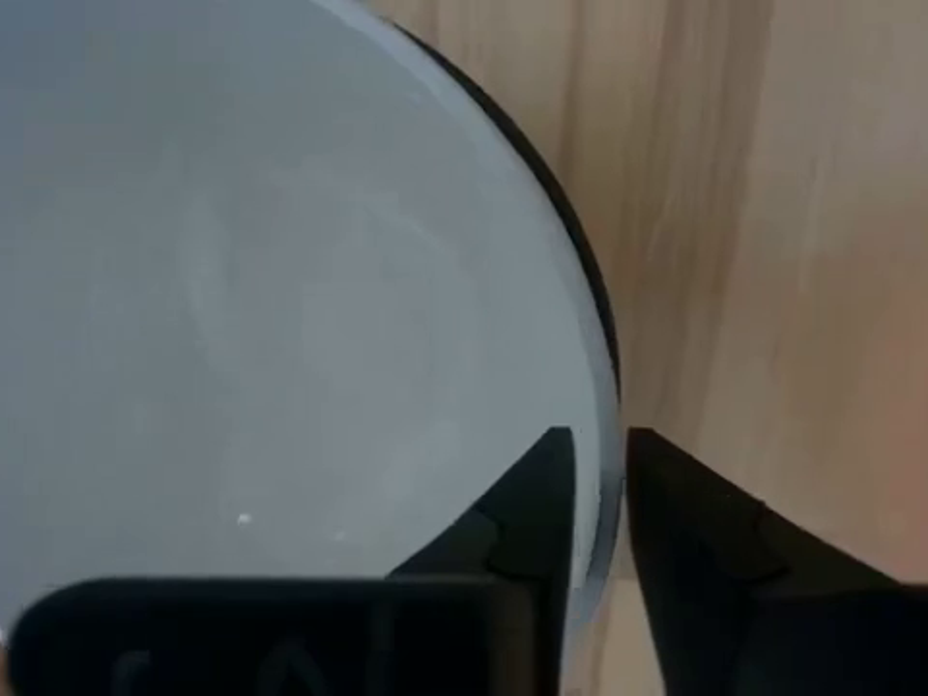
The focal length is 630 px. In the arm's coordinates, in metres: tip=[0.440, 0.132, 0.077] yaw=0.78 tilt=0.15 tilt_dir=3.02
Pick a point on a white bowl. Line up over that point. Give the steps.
White bowl: pixel (221, 329)
Spot straight below the gripper: (613, 351)
Error right in the image ≈ -0.108 m
Error up in the image ≈ 0.011 m
Image right, in the arm's axes = (cos(yaw), sin(yaw)) = (cos(0.78), sin(0.78)) = (0.711, 0.703)
Image up, in the arm's axes = (-sin(yaw), cos(yaw)) = (-0.703, 0.711)
Move = error right × image right + error up × image up = -0.108 × (0.711, 0.703) + 0.011 × (-0.703, 0.711) = (-0.085, -0.068) m
Goal = tip + move = (0.440, 0.132) + (-0.085, -0.068) = (0.355, 0.064) m
Distance to move = √((-0.085)² + (-0.068)²) = 0.109 m
Lined up before moving (within 0.02 m)? 0.109 ≥ 0.02, so no
